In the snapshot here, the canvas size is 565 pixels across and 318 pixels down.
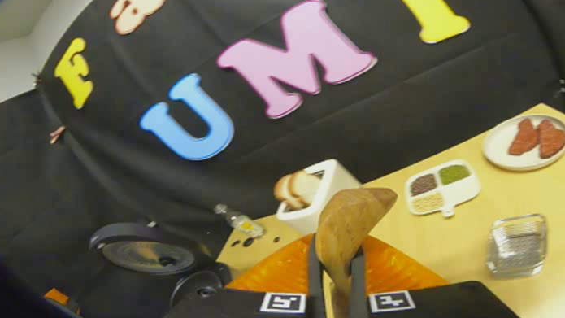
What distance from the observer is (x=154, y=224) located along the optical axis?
1.030m

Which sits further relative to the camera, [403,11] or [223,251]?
[223,251]

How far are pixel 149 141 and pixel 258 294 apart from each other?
990 mm

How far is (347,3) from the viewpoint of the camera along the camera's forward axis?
1.792 feet

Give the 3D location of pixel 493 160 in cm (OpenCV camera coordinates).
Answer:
(43.5, 1.5, 40.6)

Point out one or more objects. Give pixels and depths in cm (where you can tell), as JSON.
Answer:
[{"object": "clear mesh-looking holder", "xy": [517, 244]}, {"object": "toaster", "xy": [311, 195], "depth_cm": 55.8}, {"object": "wooden spoon", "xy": [350, 219]}, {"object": "plate", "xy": [527, 142], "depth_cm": 35.4}, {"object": "sectioned dish", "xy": [443, 189], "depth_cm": 47.8}]

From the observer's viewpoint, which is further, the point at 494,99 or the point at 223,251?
the point at 223,251

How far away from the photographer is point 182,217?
1.029 meters

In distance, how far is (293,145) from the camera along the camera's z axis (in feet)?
2.652

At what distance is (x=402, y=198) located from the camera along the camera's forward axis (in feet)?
1.883

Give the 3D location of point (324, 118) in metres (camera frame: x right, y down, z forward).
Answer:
(0.122, -0.134, 0.734)

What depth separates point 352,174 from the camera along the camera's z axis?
81.7 centimetres

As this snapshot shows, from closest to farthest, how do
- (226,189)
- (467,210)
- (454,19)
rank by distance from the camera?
(467,210), (454,19), (226,189)

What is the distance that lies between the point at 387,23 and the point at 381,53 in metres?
0.095

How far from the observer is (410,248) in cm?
43.8

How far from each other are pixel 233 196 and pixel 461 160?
31.39 inches

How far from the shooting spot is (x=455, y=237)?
375 mm

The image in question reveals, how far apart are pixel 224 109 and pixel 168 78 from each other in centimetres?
23.5
